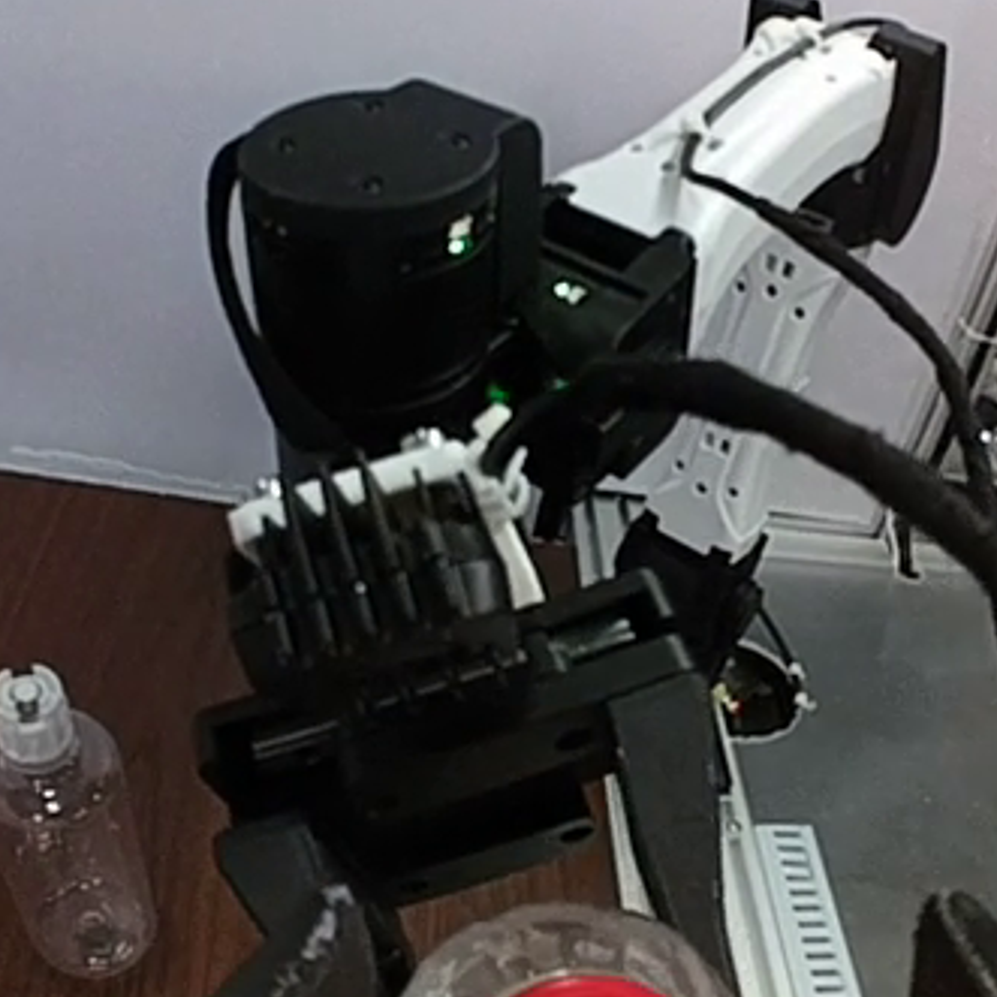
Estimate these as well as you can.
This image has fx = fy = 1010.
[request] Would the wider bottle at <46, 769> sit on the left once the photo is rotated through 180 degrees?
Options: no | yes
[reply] no
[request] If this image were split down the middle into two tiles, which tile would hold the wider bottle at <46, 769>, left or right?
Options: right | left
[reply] left
